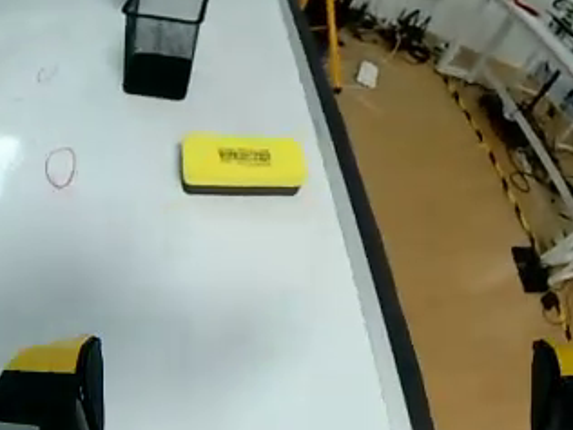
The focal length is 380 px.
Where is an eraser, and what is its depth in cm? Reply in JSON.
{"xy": [243, 164], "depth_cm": 32.4}
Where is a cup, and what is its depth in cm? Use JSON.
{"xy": [164, 40], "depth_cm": 32.3}
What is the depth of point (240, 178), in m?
0.316
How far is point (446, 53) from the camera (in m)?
2.458
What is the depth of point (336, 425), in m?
0.233
